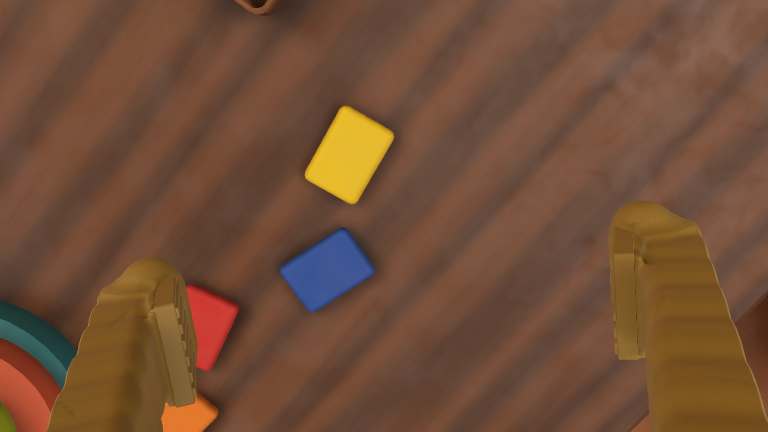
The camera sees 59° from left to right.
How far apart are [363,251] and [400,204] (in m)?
0.045

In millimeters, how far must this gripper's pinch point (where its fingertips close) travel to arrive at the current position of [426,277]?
286

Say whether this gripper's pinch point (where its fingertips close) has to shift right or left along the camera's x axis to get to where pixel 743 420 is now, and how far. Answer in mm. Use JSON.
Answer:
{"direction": "right", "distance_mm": 53}

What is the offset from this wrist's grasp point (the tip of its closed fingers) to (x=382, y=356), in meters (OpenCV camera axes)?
(-0.006, 0.088, 0.301)

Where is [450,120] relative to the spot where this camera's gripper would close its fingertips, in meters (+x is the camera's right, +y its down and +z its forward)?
(0.043, -0.093, 0.253)

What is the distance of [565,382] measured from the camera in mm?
535

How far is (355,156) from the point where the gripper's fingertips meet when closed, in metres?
0.259

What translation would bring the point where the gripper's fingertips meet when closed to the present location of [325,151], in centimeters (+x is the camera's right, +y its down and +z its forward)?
(-4.6, -7.0, 24.9)

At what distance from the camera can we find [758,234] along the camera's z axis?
1.643ft

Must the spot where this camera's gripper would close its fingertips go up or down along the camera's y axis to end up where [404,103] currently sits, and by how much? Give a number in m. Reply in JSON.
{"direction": "up", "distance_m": 0.105}

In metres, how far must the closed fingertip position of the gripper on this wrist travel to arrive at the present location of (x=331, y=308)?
0.299

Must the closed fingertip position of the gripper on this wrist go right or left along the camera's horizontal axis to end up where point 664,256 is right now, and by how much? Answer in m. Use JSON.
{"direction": "right", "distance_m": 0.073}

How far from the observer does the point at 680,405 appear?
11.5 centimetres

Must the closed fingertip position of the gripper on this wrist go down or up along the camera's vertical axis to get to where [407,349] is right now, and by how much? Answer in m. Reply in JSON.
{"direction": "down", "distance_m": 0.082}

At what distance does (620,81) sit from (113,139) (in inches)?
14.51

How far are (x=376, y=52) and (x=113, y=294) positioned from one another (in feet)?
1.013

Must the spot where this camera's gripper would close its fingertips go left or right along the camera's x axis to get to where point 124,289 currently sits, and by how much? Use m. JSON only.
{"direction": "left", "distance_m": 0.086}

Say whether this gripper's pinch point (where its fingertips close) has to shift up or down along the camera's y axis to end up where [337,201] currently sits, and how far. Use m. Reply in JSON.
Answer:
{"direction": "up", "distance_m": 0.035}

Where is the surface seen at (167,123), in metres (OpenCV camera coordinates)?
(-0.158, -0.067, 0.491)

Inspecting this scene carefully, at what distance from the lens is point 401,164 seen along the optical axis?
494 millimetres
